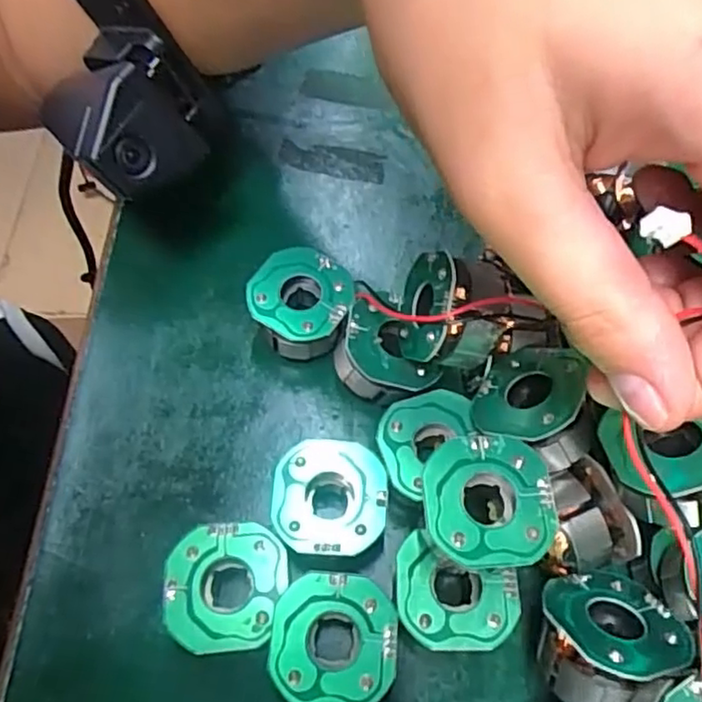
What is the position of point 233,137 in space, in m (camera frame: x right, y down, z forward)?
(-0.045, -0.083, 0.251)

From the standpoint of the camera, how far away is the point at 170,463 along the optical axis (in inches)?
7.66

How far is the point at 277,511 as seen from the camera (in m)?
0.168

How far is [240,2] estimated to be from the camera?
16.2 centimetres

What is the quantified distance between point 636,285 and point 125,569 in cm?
15.0

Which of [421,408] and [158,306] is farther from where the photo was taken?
[158,306]

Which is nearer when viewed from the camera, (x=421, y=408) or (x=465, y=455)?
(x=465, y=455)

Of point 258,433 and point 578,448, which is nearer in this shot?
point 578,448

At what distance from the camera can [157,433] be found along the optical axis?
19.8cm

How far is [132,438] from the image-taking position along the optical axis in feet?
0.645

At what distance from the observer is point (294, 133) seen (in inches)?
10.01

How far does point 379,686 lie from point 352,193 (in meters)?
0.166

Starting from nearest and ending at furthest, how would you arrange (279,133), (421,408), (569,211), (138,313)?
(569,211) < (421,408) < (138,313) < (279,133)

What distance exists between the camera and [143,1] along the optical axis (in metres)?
0.182

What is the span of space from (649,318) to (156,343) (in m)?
0.155

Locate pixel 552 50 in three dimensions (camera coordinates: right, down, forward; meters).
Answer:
(0.028, -0.042, 0.091)

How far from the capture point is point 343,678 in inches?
5.96

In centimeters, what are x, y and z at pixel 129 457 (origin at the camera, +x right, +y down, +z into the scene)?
(-6.6, 3.2, 19.4)

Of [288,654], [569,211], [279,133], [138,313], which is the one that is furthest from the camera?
[279,133]

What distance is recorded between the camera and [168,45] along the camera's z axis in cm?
19.1

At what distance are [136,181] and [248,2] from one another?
0.057m

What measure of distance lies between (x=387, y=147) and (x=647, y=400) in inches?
6.71

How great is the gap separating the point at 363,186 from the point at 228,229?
5.4cm
